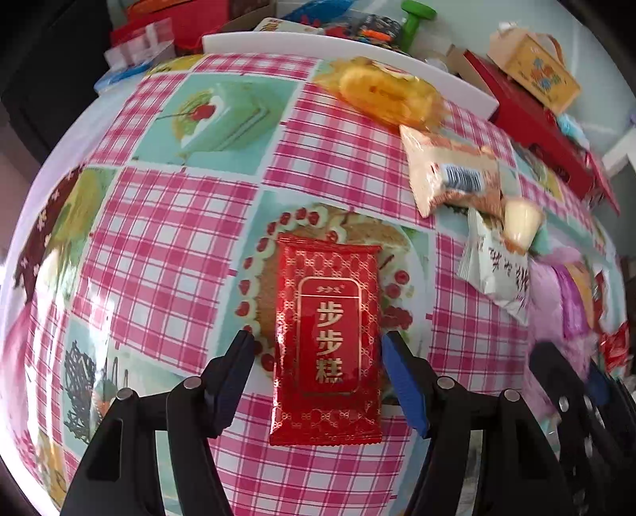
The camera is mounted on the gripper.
**Question:** Which is further into the scene, the white packet located at column 497, row 270 or the red snack packet located at column 325, row 341?
**Answer:** the white packet

**Question:** Roughly how far is the beige barcoded packet located at column 448, row 178 from the red snack packet located at column 325, row 341 in the actual scene?
**Answer:** 12.6cm

**Question:** Seen from the camera, which is farther off, the cream cup located at column 521, row 226 or point column 369, row 472?
**Answer:** the cream cup located at column 521, row 226

**Question:** What's the distance to the yellow packet located at column 381, row 95 from the camera position?
**Answer:** 14.0cm

**Question:** Estimate the distance from the camera to the beige barcoded packet located at column 448, row 178.
**Answer:** 13.3cm

**Question:** Tell me how far into the scene point column 235, row 207 sits, measured from the camera.
**Answer:** 14.2cm

**Question:** I'd like the distance from the camera to point column 454, row 91.
**Answer:** 20.6cm

